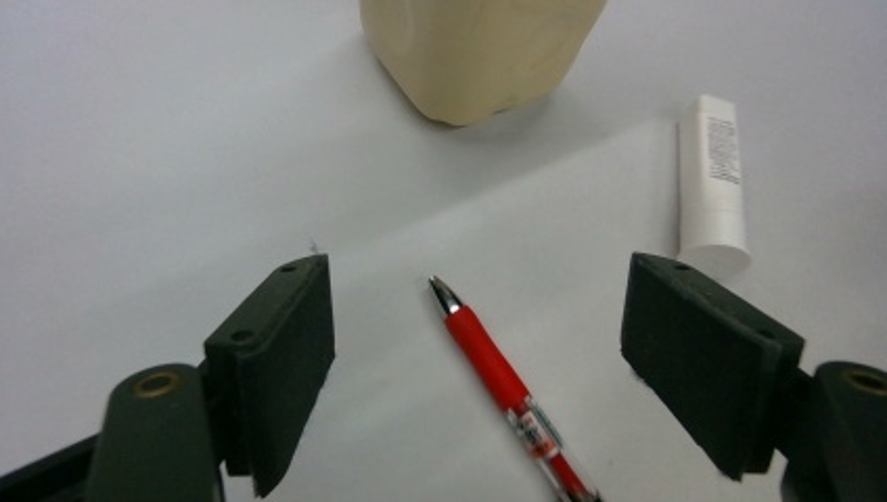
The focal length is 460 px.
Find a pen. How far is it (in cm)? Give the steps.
Location: (507, 388)
Opposite edges: (496, 403), (523, 384)
Size in pixels = √((523 - 496)² + (403 - 384)²) = 33 px
Actual size ≈ 1.2 cm
Distance = focal length × actual size / size in pixels = 460 × 1.2 / 33 = 16.7 cm
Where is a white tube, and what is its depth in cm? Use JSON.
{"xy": [712, 254], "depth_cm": 18.3}
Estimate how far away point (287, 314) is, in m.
0.076
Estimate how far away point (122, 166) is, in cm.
17.8
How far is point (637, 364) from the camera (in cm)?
9.6
